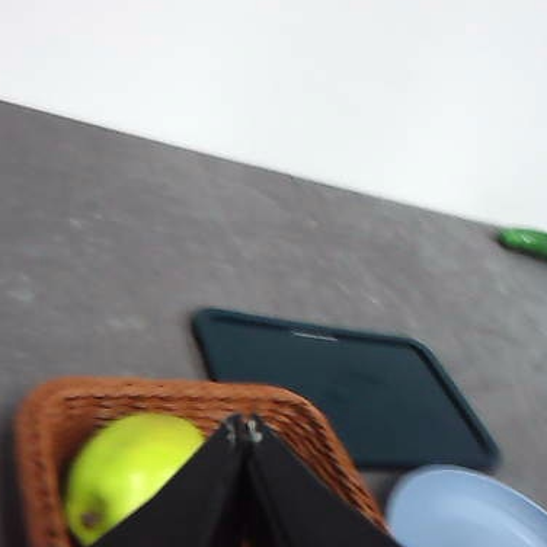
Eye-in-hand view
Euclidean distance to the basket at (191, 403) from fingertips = 0.269 m
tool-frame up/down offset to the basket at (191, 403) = 0.124 m down
